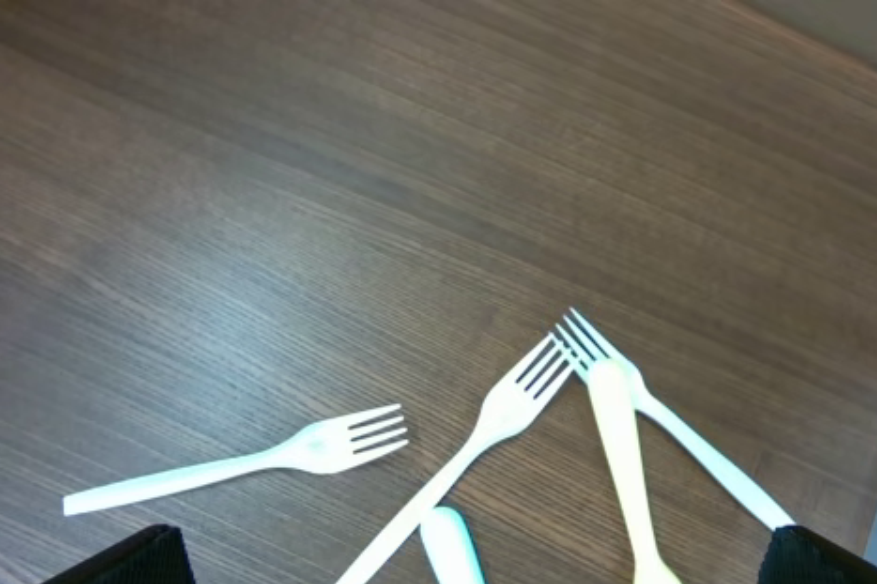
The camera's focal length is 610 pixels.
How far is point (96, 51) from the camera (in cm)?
36.4
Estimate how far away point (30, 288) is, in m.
0.320
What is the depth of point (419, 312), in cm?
33.7
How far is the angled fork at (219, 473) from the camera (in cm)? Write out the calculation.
Physical span ≈ 16.7 cm
Opposite edges: (64, 512), (403, 428)
Apparent span = √((403 - 64)² + (512 - 428)²) = 349 px
Depth = focal length · physical span / apparent span = 610 · 16.7 / 349 = 29.2 cm
